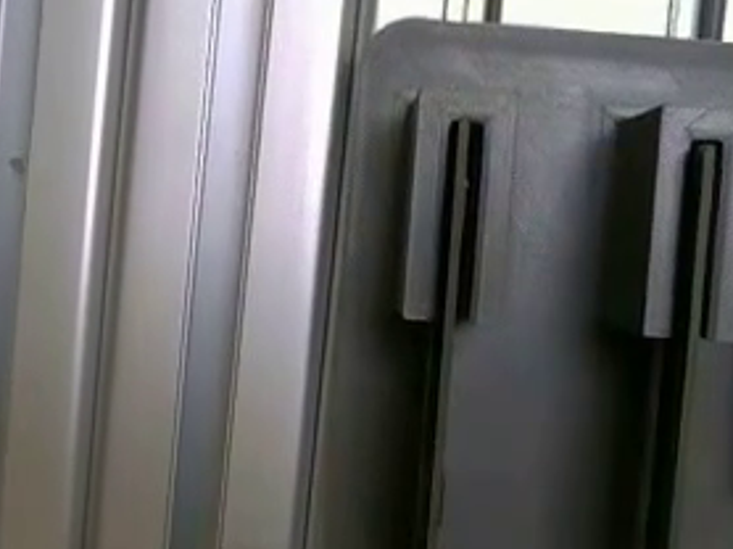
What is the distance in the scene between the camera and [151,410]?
18.4 cm

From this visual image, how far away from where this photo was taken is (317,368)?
184 mm

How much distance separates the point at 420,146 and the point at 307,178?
3.3 centimetres

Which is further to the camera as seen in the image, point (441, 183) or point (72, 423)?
point (72, 423)

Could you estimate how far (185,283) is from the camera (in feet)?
0.604

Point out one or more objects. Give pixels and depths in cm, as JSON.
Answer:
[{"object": "grey plastic holder", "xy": [541, 415], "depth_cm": 17.9}]

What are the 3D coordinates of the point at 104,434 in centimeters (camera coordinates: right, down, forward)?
(-4.7, 2.9, 18.4)

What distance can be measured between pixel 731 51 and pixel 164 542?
0.429 ft

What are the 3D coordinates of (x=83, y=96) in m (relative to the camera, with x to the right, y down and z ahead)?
(-0.050, -0.031, 0.183)

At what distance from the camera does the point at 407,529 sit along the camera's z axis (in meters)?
0.180

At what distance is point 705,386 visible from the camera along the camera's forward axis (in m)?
0.179

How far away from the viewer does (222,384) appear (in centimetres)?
18.6

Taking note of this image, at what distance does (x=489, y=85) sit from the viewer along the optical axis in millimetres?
177

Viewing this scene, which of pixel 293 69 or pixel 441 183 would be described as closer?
pixel 441 183

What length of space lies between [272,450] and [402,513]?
0.025 meters

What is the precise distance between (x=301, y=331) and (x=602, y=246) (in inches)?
2.13

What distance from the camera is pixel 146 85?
7.23 inches
